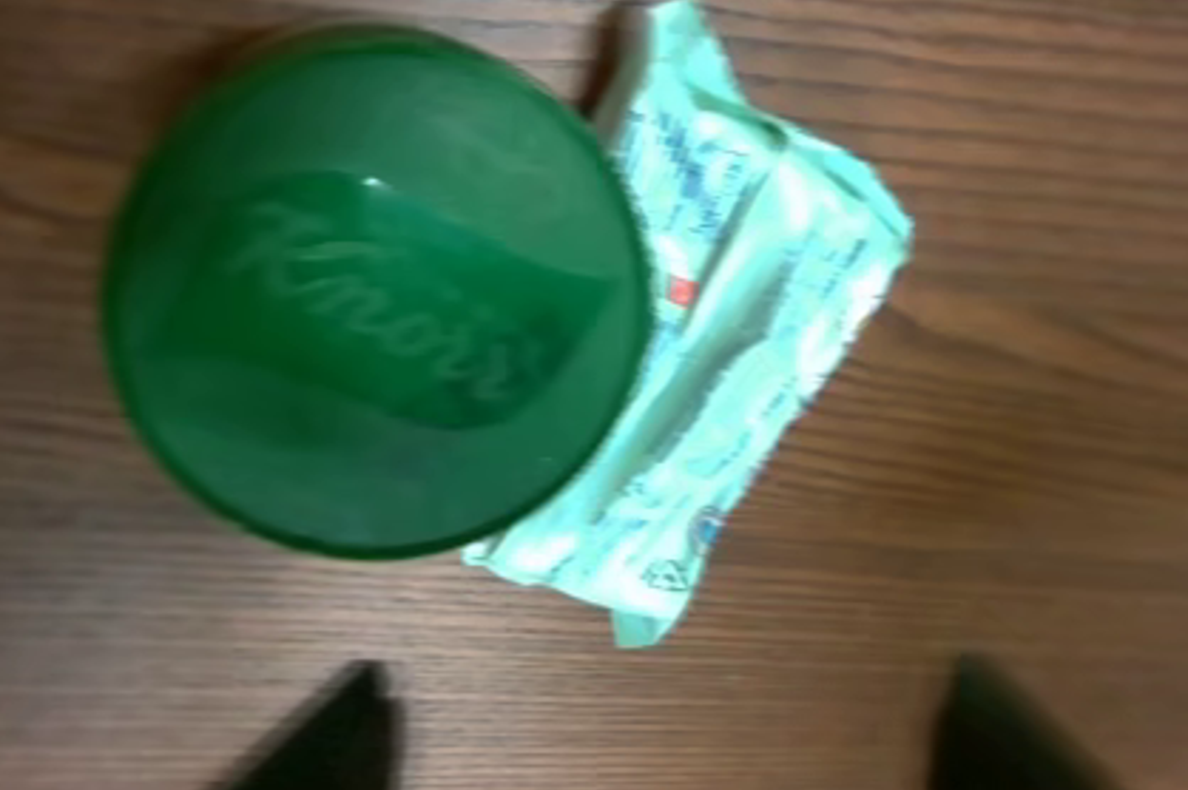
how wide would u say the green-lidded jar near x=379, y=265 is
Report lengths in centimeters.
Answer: About 6.3 cm.
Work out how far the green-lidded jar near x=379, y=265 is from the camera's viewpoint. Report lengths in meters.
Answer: About 0.108 m.
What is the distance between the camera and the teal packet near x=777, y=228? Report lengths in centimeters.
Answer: About 17.7 cm.
